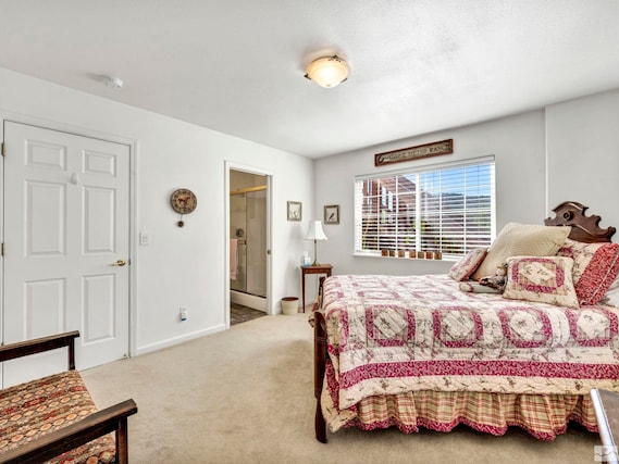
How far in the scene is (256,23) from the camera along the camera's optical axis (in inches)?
67.7

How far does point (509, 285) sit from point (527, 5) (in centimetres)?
164

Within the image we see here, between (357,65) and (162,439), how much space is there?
2.76 m

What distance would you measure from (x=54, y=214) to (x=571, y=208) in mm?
4302

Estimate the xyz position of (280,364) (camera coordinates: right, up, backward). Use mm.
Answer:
(-267, -1211, -2667)

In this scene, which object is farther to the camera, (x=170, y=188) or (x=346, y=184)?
(x=346, y=184)

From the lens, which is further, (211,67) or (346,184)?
(346,184)

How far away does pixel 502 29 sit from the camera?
5.80ft

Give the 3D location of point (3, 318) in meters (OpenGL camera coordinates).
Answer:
(-2.28, -0.65, -2.20)

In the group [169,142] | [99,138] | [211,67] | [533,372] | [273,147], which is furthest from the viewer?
[273,147]

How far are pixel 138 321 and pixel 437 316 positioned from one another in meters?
2.76

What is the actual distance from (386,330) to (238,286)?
381cm

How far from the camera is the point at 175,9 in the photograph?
1615 mm

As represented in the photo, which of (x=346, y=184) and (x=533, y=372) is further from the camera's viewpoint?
(x=346, y=184)

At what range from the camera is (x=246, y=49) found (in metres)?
1.96

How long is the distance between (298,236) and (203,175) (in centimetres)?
183

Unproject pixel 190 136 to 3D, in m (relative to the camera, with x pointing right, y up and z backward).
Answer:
(-1.34, 1.09, -3.33)

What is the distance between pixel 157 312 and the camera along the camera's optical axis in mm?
3057

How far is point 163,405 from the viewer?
2.05 m

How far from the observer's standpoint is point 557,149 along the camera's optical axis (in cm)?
277

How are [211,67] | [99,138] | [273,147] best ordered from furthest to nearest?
[273,147]
[99,138]
[211,67]

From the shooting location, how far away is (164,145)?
3.13 m

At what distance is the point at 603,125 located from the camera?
257cm
